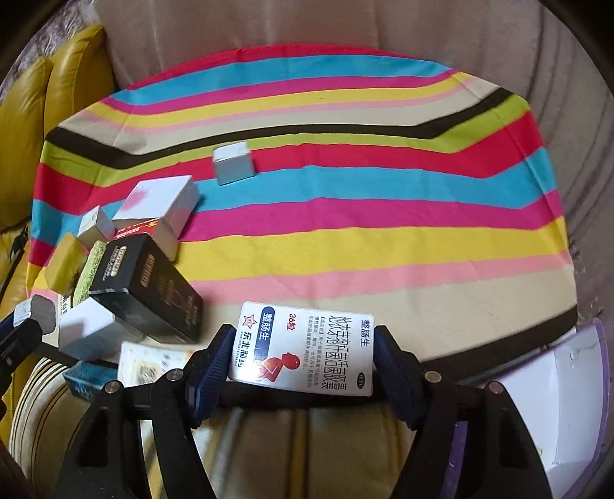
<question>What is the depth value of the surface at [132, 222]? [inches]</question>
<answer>7.8 in</answer>
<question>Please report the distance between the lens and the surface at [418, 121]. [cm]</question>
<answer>34.4 cm</answer>
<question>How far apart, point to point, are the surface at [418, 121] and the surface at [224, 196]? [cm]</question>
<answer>37.3 cm</answer>
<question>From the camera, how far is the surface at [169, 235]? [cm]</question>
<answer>19.2 cm</answer>
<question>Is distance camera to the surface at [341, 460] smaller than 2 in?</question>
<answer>no</answer>
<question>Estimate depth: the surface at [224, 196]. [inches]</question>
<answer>9.8 in</answer>
